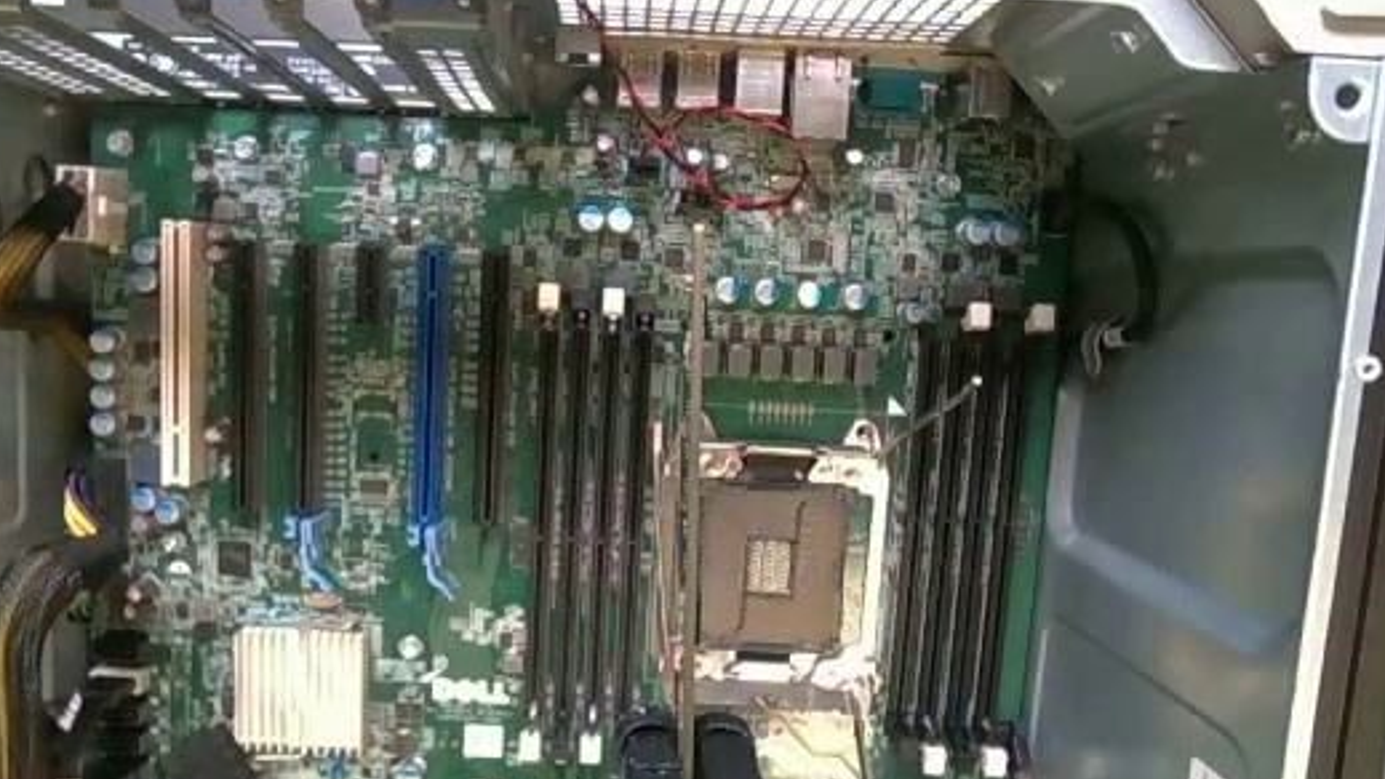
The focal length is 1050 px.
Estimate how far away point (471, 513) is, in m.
0.357
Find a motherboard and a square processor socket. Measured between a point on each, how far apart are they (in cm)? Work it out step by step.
Motherboard: at (495, 430), depth ≈ 34.9 cm
Square processor socket: at (772, 556), depth ≈ 35.5 cm
Gap in the image plane ≈ 10.2 cm
Depth gap = 35.5 − 34.9 = 0.6 cm
Distance = √(gap in the image plane² + depth gap²) = √(10.2² + 0.6²) = 10.2 cm
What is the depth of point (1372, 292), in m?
0.196
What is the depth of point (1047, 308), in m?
0.327
